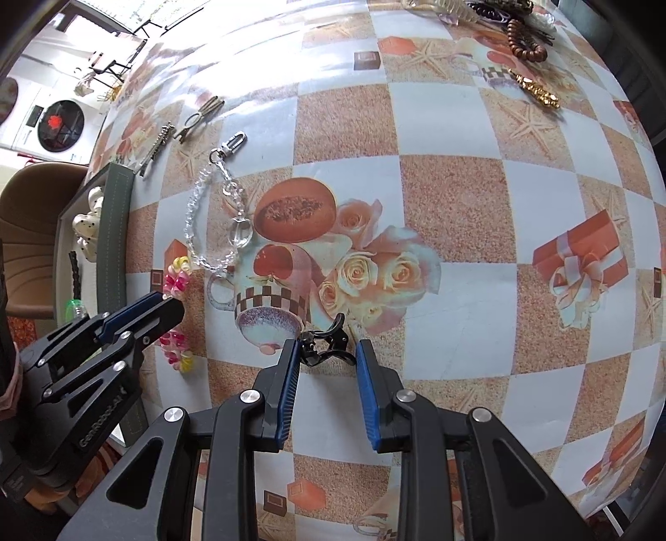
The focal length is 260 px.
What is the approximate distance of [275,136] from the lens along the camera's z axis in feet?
0.51

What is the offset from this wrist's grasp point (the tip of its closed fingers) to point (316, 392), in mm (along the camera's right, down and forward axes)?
(-7, 28, 14)

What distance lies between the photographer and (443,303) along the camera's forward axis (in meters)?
0.13

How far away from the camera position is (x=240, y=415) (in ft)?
0.22

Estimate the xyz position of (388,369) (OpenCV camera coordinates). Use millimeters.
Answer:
(25, 34, 97)

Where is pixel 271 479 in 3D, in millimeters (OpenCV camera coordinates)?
(-42, 148, 150)

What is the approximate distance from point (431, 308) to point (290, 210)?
0.10 meters

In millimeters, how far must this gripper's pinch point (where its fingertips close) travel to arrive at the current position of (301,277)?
47

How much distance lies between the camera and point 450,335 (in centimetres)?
12.4

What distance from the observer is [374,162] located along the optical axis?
0.448ft

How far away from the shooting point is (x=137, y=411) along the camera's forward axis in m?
0.18

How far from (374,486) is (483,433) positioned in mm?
119

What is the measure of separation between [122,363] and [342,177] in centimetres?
15.4

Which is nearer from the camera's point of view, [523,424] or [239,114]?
[523,424]

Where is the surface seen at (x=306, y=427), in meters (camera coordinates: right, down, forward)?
(-0.012, 0.090, 0.144)

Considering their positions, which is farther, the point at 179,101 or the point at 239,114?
the point at 179,101

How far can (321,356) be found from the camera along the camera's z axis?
0.12m

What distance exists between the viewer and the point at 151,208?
189 millimetres

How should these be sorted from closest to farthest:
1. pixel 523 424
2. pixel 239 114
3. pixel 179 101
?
pixel 523 424 < pixel 239 114 < pixel 179 101

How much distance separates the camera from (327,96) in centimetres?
14.5

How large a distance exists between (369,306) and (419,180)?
0.08 m

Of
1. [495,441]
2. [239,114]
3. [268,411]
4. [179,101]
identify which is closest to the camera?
[495,441]

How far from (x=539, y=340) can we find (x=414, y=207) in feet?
0.35

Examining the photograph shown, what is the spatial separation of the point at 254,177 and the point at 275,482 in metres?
0.22

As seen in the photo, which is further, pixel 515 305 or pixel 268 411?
pixel 515 305

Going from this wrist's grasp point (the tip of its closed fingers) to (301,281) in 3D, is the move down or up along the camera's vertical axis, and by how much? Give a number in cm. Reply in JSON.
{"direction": "up", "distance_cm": 3.8}

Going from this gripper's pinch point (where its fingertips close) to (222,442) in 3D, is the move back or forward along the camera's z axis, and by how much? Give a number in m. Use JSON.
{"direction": "back", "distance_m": 0.073}
